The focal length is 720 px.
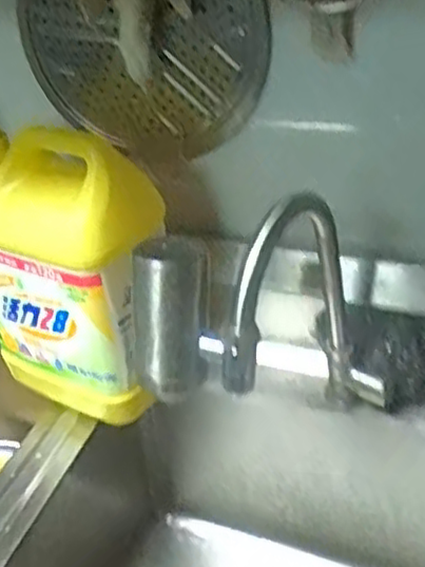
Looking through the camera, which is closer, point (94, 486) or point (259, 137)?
point (259, 137)

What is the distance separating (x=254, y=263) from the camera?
498 mm

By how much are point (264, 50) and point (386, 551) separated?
1.803ft

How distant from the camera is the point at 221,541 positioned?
0.888m

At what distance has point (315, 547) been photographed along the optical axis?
85.7 cm

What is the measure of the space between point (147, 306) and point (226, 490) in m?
0.437

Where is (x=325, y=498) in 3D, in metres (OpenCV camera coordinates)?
(0.121, 0.231, 0.810)

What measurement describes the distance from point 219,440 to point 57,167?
38.9 cm

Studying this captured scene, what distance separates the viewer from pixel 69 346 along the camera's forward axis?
69.3 cm

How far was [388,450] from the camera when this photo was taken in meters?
0.744

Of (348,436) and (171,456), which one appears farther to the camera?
(171,456)

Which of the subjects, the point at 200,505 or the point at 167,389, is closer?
the point at 167,389

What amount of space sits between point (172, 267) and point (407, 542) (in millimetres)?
481

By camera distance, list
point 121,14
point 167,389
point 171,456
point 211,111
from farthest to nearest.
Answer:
point 171,456
point 211,111
point 121,14
point 167,389

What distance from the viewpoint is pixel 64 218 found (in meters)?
0.619

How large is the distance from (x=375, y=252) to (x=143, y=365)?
0.347 m

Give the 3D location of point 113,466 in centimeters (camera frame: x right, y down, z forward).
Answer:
(-11.5, 21.0, 84.7)

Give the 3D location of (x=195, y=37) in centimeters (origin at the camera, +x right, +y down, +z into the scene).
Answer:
(-1.5, -23.0, 65.9)

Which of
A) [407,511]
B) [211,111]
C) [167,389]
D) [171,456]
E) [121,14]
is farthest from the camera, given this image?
[171,456]

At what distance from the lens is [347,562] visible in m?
0.854

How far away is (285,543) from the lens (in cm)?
87.6

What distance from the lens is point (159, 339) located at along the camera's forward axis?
51.3cm

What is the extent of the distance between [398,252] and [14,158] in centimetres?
41.1
